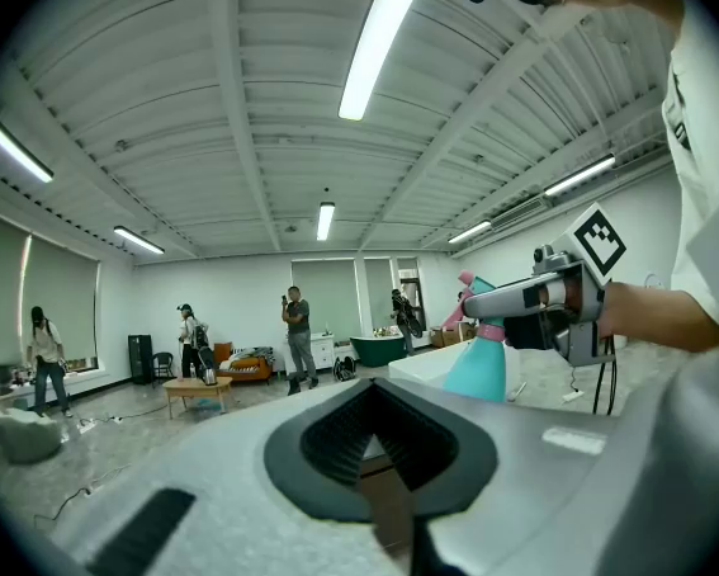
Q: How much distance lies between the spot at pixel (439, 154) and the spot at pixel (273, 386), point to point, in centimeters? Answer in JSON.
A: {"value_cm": 424}
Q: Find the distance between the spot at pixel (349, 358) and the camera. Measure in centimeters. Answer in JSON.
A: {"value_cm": 343}
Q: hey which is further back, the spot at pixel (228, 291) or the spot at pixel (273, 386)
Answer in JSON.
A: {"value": "spot at pixel (228, 291)"}
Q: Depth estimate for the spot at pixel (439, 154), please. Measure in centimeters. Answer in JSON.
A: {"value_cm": 170}
